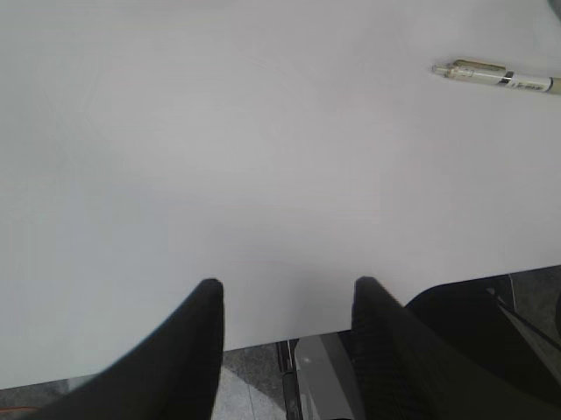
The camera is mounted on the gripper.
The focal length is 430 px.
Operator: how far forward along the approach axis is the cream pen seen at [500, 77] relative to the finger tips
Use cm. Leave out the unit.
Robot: 25.5
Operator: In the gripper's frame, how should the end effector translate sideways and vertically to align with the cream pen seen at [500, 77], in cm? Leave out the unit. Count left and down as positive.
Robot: (-16.9, -3.7)
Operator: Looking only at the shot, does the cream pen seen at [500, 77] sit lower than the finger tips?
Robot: no
